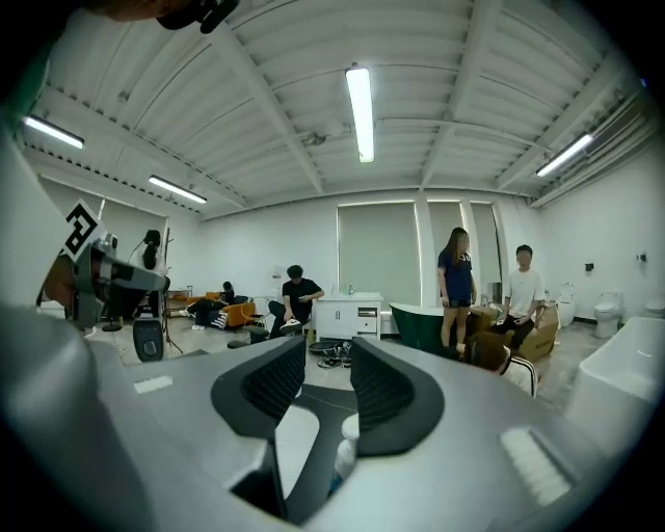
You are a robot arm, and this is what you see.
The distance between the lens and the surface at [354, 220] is 303.5 cm.
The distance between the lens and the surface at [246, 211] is 358.3 cm.
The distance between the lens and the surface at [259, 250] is 336.3 cm.
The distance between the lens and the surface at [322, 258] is 305.8 cm.
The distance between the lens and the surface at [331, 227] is 308.5 cm.
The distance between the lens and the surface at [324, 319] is 232.6 cm.
